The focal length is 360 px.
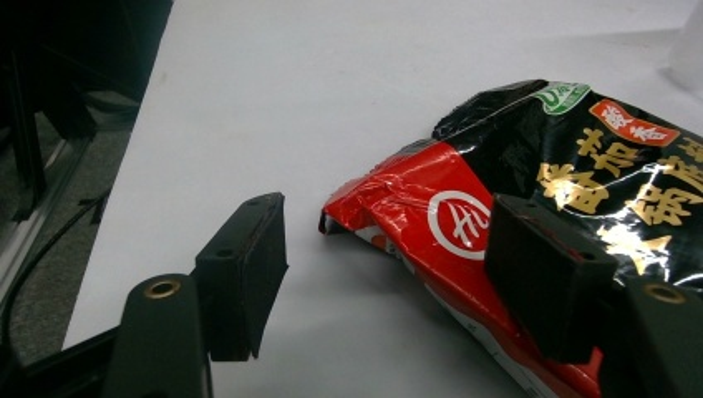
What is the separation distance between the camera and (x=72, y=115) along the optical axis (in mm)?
1125

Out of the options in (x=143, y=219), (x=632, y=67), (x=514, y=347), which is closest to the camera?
(x=514, y=347)

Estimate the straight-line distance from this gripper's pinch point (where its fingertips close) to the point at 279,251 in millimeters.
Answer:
36

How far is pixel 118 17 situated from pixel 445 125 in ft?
3.96

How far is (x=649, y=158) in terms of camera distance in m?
0.14

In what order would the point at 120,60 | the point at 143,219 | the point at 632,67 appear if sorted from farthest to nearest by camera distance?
the point at 120,60
the point at 632,67
the point at 143,219

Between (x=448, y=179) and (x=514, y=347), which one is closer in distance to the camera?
(x=514, y=347)

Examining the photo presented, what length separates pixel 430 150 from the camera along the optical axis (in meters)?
0.13

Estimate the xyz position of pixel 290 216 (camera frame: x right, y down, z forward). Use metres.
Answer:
(-0.025, 0.007, 0.150)

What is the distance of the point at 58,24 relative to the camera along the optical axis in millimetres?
1007

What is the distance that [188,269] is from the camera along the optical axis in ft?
0.43

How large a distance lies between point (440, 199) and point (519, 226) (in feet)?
0.13

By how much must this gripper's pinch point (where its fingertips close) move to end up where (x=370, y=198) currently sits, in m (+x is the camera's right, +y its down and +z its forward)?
(-0.004, -0.008, 0.002)

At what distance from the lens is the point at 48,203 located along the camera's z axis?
3.298 feet

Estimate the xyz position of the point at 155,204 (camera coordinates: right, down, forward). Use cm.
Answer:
(-8.4, 0.2, 15.4)

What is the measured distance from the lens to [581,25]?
281 millimetres

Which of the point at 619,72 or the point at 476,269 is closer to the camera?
the point at 476,269

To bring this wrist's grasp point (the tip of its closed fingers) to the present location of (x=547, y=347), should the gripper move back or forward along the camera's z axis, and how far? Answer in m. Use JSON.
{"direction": "back", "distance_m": 0.044}

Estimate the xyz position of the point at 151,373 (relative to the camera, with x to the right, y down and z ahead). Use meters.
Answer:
(-0.026, 0.023, 0.047)

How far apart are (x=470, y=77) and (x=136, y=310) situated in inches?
8.75

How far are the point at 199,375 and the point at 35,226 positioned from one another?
1.23 meters

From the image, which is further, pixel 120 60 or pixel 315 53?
pixel 120 60

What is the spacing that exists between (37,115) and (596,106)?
156.9cm

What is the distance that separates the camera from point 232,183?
0.534 feet

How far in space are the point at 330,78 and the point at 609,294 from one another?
194 millimetres

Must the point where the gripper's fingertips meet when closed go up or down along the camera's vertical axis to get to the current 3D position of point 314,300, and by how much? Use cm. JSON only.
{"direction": "down", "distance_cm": 2.8}

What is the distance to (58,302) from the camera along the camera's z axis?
84.7 centimetres
